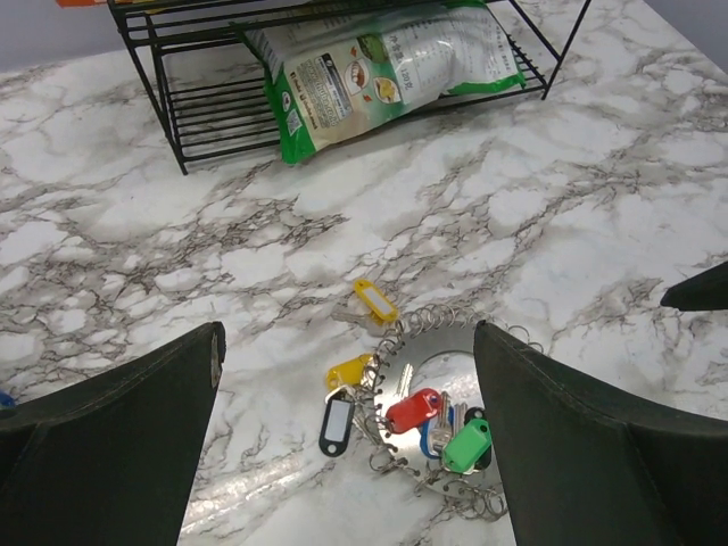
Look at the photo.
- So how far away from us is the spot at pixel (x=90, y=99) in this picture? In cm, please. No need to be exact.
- 49 centimetres.
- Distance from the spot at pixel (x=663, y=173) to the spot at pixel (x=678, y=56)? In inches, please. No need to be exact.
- 9 inches.
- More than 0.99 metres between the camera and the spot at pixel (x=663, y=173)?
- No.
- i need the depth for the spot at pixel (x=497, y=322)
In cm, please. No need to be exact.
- 39 centimetres.
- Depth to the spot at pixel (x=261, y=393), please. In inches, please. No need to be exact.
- 14 inches.
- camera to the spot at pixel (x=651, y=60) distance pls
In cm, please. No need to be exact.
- 59 centimetres.
